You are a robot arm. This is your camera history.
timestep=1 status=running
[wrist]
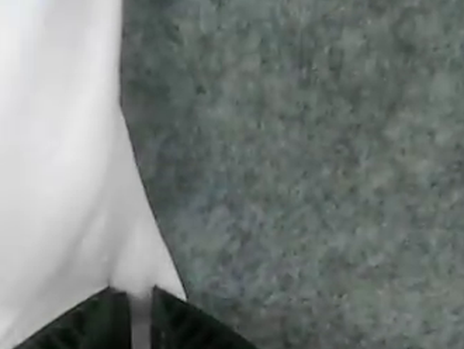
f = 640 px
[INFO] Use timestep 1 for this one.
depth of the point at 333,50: 4.9 inches
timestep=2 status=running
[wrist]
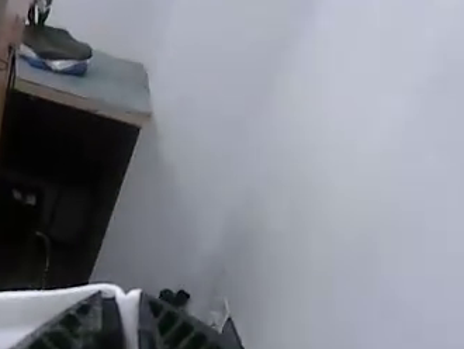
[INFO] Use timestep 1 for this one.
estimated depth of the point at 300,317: 5.1 inches
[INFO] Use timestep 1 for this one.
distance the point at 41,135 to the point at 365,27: 2.5 inches
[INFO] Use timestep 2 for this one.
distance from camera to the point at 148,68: 68.7 inches
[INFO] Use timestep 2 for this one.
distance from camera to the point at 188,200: 70.0 inches
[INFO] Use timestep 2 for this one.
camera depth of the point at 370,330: 35.6 inches
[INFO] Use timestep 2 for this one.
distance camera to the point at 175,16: 65.1 inches
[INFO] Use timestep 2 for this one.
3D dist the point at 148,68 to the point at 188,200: 14.9 inches
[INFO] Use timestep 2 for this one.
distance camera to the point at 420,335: 31.6 inches
